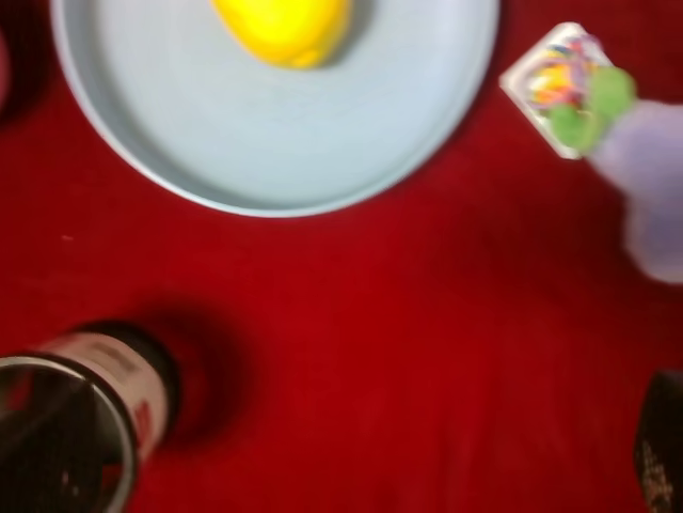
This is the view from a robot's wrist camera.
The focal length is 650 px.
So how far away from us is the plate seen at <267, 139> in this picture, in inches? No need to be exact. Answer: Roughly 14 inches from the viewpoint.
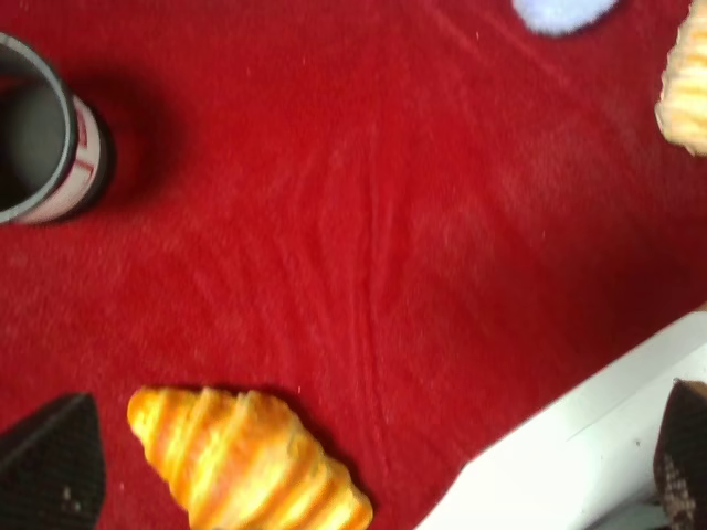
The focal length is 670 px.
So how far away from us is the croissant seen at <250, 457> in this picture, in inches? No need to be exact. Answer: Roughly 15 inches from the viewpoint.
